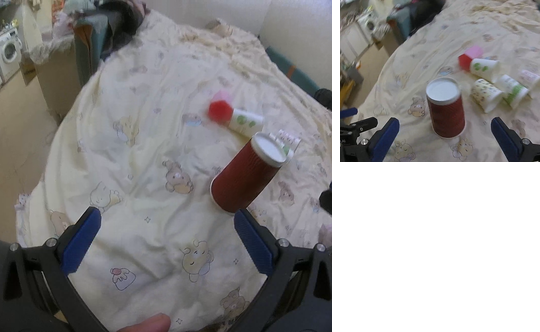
Please estimate how far the quilt at pixel column 531, row 39 lies from the surface at column 358, row 122. No need to be exact. Don't use digits.
seven hundred forty millimetres
Does the surface at column 468, row 93 or the quilt at pixel column 531, row 39 sit farther from the camera?
the quilt at pixel column 531, row 39
I'd like the distance from the camera to the surface at column 397, row 51. No need to be exact. Don't use digits.
four hundred seventy-four millimetres
Check whether the distance from the camera to the surface at column 447, row 52 exceeds 800 millimetres. (yes/no)
no
